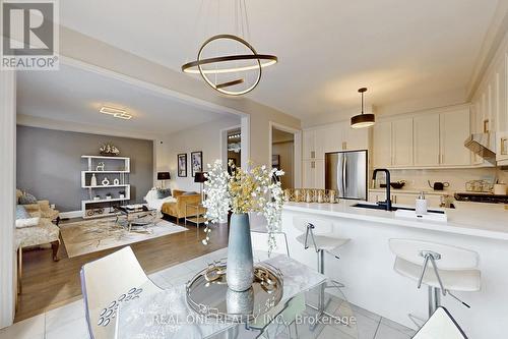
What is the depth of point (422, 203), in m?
1.70
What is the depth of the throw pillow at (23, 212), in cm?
314.8
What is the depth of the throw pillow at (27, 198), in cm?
447.3
